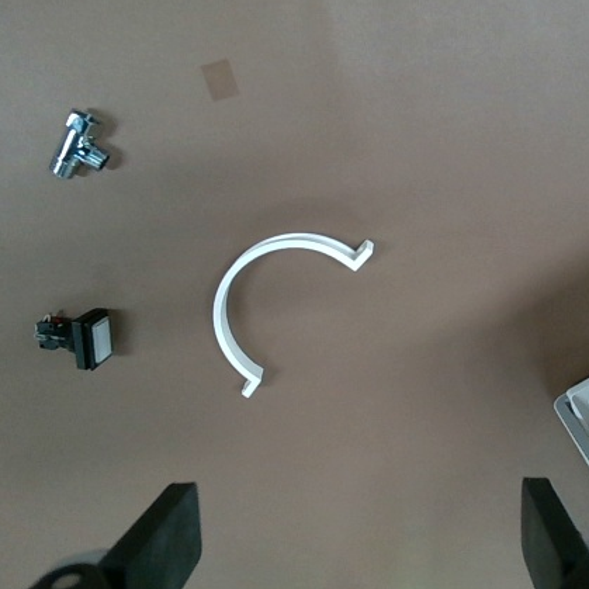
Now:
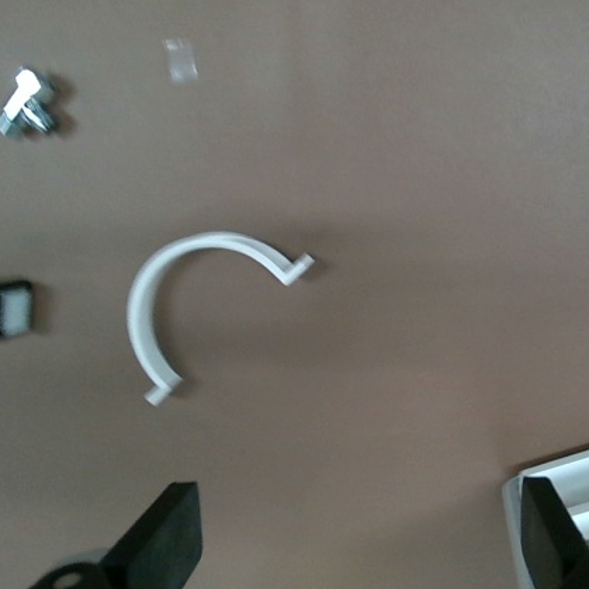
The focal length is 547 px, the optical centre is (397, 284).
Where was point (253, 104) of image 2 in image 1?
[299, 110]
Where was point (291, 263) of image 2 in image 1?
[355, 250]
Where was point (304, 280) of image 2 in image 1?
[369, 263]
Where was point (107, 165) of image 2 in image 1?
[165, 189]
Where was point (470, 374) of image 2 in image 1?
[520, 315]
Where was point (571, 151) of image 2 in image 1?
[587, 110]
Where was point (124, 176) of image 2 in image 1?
[183, 197]
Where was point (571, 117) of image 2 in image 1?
[585, 80]
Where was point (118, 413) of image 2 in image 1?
[213, 410]
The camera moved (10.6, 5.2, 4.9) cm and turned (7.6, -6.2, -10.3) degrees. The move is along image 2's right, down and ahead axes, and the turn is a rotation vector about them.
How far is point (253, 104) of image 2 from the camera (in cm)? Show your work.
Match in image 1: (299, 110)
Lens distortion: small
Without the rotation = (299, 110) rotated by (-7.6, 6.2, 10.3) degrees = (386, 179)
Parallax in x = 386 - 253 = 133 px
Pixels from centre = 386 - 397 = -11 px
Depth = (focal length · move right - pixels from centre · move ahead) / parallax = (547 · 10.6 - (-11) · 4.9) / 133 = (5798.2 - (-53.9)) / 133 = 5852.1 / 133 = 44.0 cm
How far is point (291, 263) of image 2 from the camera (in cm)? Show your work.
Match in image 1: (355, 250)
Lens distortion: small
Without the rotation = (355, 250) rotated by (-7.6, 6.2, 10.3) degrees = (414, 321)
Parallax in x = 414 - 291 = 123 px
Pixels from centre = 414 - 397 = 17 px
Depth = (focal length · move right - pixels from centre · move ahead) / parallax = (547 · 10.6 - 17 · 4.9) / 123 = (5798.2 - 83.3) / 123 = 5714.9 / 123 = 46.5 cm
